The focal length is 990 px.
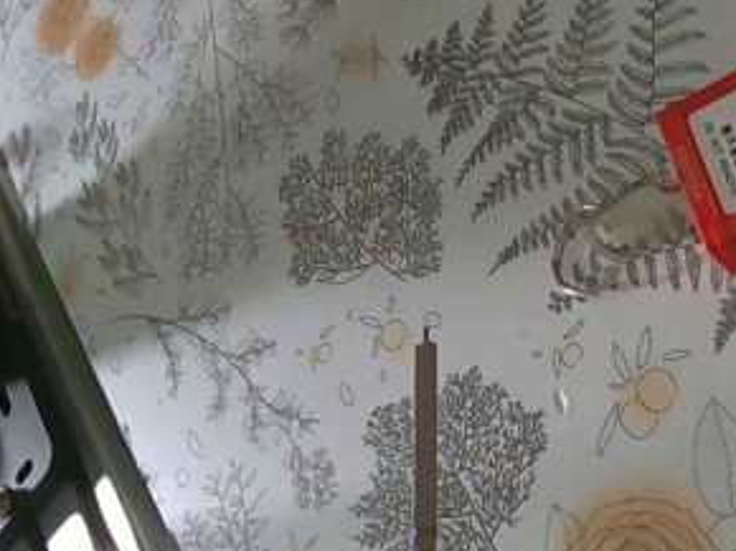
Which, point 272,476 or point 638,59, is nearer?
point 638,59

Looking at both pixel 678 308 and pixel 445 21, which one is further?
pixel 445 21

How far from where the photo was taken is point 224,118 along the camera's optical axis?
36.2 centimetres

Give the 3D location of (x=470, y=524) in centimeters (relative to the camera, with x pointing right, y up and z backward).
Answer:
(2.6, -6.4, -25.0)

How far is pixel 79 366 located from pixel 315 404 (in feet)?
0.40

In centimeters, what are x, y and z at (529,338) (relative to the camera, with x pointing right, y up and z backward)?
(4.2, -1.7, -25.5)

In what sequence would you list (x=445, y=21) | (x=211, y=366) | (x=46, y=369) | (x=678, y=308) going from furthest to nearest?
(x=46, y=369), (x=211, y=366), (x=445, y=21), (x=678, y=308)

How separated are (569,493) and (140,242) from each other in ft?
0.66

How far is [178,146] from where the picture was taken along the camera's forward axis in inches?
14.71

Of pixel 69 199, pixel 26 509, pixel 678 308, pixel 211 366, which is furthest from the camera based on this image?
pixel 69 199

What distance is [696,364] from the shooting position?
22.5 centimetres

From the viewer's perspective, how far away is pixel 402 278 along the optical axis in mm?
288

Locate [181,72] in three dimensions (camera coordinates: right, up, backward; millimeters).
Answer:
(-71, 77, -386)

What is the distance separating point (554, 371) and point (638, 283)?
0.03m

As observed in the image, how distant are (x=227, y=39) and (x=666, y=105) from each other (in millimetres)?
197

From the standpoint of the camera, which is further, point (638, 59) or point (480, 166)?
point (480, 166)

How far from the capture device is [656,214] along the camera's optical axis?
9.55 inches

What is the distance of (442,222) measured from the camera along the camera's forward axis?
0.28m

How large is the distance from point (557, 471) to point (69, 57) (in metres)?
0.30

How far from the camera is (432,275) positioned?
28.1 cm

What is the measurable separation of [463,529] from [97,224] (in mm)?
210

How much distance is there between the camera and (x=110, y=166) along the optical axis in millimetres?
398

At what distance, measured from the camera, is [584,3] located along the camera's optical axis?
0.28 metres
